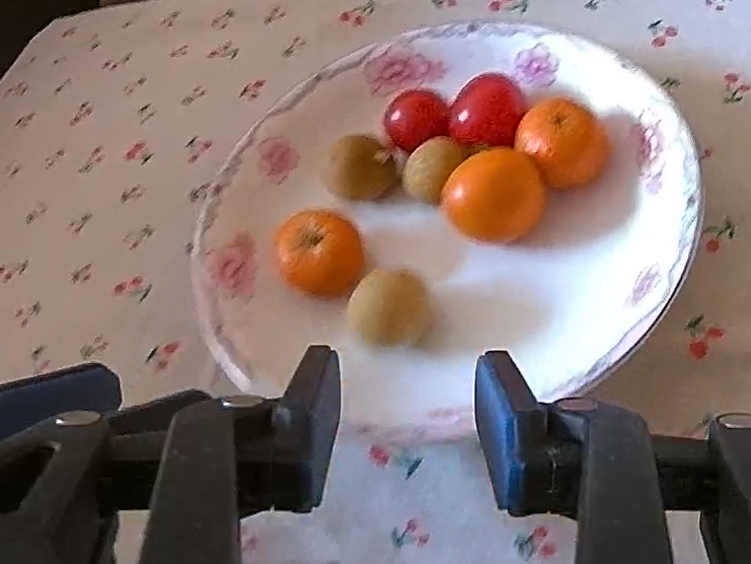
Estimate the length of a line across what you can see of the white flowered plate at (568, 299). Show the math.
Actual size ~ 18.5 cm
Edges: (201, 326), (690, 133)
Size in pixels = sqrt((690 - 201)**2 + (326 - 133)**2) = 526 px
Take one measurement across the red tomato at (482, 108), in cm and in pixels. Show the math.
Actual size ~ 2.8 cm
Edges: (451, 106), (524, 112)
Size in pixels = sqrt((524 - 451)**2 + (112 - 106)**2) = 73 px
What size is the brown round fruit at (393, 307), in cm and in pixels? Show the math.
Actual size ~ 2.9 cm
Edges: (348, 307), (431, 307)
Size in pixels = 431 - 348 = 83 px
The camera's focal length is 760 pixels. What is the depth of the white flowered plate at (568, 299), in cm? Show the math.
Depth = focal length * actual size / size in pixels = 760 * 18.5 / 526 = 26.7 cm
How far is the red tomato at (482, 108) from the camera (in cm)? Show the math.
Depth = focal length * actual size / size in pixels = 760 * 2.8 / 73 = 29.2 cm
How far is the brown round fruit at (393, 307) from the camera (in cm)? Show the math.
Depth = focal length * actual size / size in pixels = 760 * 2.9 / 83 = 26.6 cm
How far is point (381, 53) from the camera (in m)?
0.327
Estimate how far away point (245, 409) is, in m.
0.102
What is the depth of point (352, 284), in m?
0.283
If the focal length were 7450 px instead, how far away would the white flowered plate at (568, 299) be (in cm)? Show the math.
Depth = focal length * actual size / size in pixels = 7450 * 18.5 / 526 = 262.0 cm
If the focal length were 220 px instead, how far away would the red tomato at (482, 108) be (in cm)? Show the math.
Depth = focal length * actual size / size in pixels = 220 * 2.8 / 73 = 8.4 cm
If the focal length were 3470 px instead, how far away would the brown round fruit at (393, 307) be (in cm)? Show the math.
Depth = focal length * actual size / size in pixels = 3470 * 2.9 / 83 = 121.2 cm
